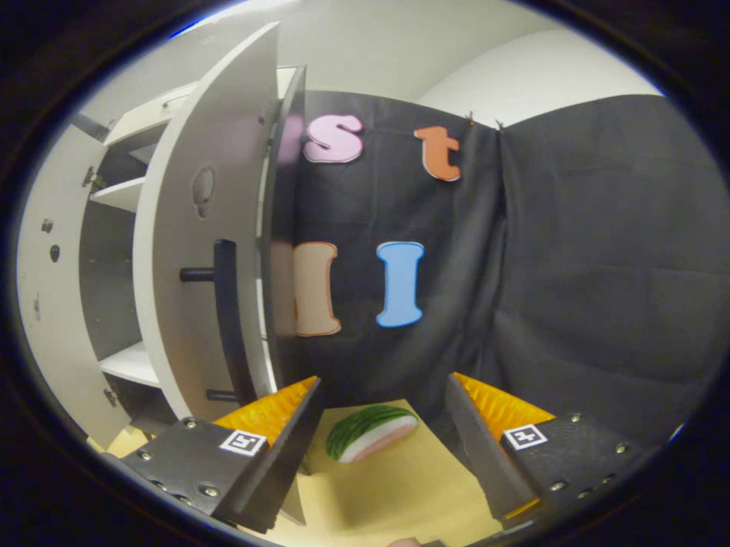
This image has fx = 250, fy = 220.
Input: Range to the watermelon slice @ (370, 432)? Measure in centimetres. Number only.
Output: 50.1
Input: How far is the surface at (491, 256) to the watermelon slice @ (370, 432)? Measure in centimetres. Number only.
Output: 81.4
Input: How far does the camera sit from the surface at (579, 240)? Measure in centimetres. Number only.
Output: 55.5
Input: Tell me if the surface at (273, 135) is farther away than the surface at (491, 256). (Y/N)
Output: N
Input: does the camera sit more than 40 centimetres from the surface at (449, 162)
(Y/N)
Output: Y
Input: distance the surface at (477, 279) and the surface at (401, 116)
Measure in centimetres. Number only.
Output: 78.4
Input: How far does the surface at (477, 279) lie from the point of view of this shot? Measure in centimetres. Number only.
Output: 84.0
